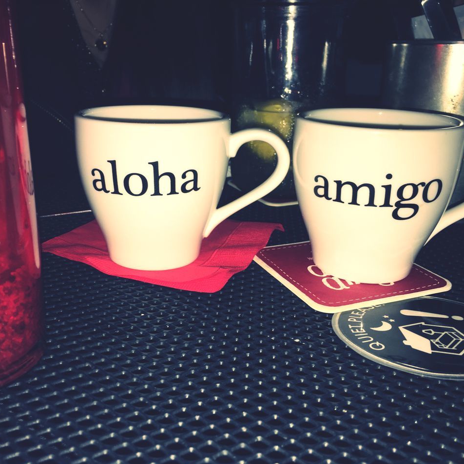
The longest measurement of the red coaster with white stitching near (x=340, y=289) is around one hundred fourteen millimetres.
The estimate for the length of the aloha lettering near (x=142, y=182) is sixty millimetres.
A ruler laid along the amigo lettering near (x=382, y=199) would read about seventy millimetres.
